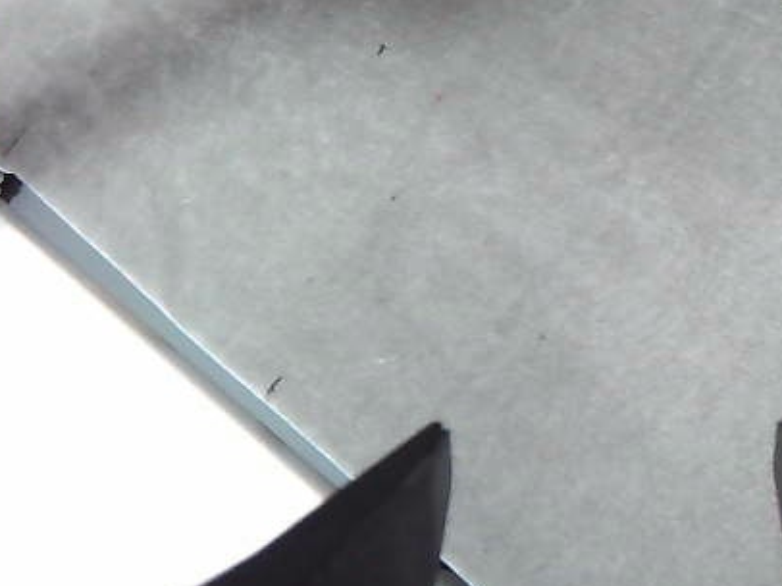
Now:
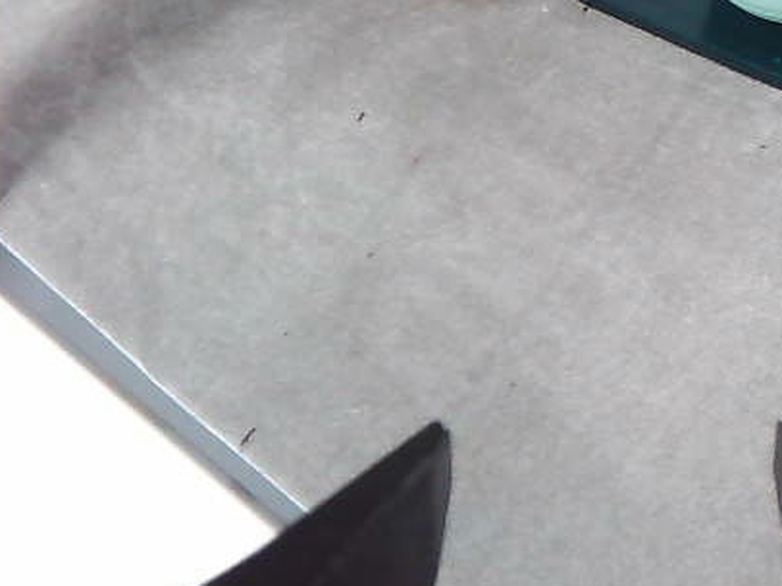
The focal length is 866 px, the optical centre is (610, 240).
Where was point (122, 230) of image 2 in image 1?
[142, 170]
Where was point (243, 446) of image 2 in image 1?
[269, 395]
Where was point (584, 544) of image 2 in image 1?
[617, 504]
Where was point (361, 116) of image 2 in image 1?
[381, 49]
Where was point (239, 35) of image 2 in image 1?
out of view
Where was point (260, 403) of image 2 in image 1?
[286, 352]
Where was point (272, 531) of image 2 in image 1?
[301, 481]
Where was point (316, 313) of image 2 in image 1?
[340, 259]
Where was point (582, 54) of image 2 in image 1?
out of view
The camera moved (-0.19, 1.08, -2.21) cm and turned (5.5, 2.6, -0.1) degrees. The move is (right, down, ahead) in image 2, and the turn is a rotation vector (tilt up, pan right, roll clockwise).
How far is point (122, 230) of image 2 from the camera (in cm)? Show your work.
In image 1: (142, 170)
Lens distortion: small
Corrected for the turn = (142, 170) rotated by (-5.5, -2.6, 0.1) degrees = (92, 252)
Shift in x = 92 − 122 = -30 px
Pixels from centre = 92 − 610 = -518 px
Depth = (focal length × move right − pixels from centre × move ahead) / shift = (866 × (-0.19) − (-518) × (-2.21)) / (-30) = (-164.54 − 1144.78) / (-30) = -1309.32 / (-30) = 43.6 cm
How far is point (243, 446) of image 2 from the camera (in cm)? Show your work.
In image 1: (269, 395)
Lens distortion: small
Corrected for the turn = (269, 395) rotated by (-5.5, -2.6, 0.1) degrees = (214, 486)
Shift in y = 486 − 446 = 40 px
Pixels from centre = 486 − 240 = 246 px
Depth = (focal length × move down − pixels from centre × move ahead) / shift = (866 × 1.08 − 246 × (-2.21)) / 40 = (935.28 − (-543.66)) / 40 = 1478.94 / 40 = 37.0 cm
